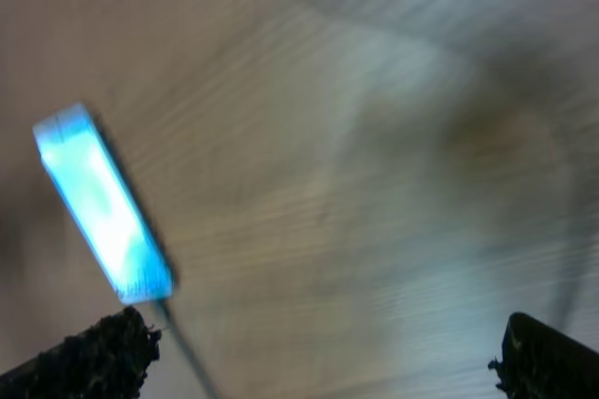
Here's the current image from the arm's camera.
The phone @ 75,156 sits twenty-nine centimetres from the gripper's fingertips.
